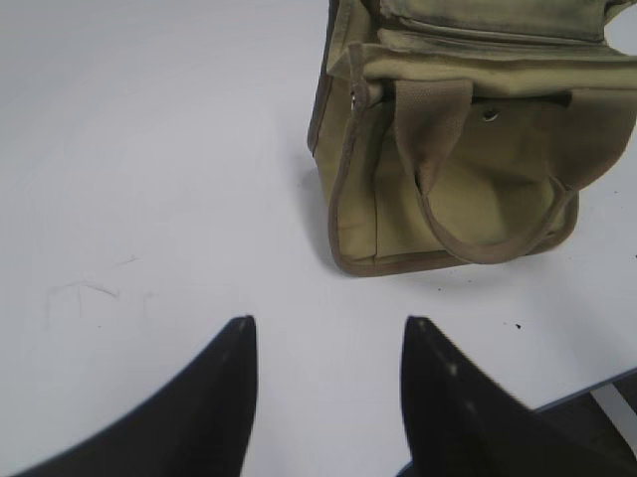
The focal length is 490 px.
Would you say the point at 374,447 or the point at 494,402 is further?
the point at 374,447

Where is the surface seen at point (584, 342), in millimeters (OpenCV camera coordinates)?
(206, 93, 382)

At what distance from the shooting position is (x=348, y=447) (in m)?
0.328

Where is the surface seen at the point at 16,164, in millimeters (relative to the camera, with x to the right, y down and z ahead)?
(-311, -60, 509)

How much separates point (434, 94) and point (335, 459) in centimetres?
24.3

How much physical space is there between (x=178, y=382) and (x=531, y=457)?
0.057 m

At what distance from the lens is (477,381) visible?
3.46 inches

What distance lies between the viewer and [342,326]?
390 millimetres

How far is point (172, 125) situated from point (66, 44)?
0.249m

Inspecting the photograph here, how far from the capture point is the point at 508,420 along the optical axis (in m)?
0.075

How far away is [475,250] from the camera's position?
0.364 metres

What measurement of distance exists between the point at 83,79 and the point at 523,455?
667mm

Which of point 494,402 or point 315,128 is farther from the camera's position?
point 315,128

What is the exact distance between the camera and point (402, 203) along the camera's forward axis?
1.277ft

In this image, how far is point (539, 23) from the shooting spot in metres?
0.331

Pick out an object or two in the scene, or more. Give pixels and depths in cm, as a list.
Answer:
- bag (448,190): 39.2 cm

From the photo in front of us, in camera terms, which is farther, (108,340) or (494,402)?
(108,340)

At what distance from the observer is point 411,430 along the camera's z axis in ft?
0.353
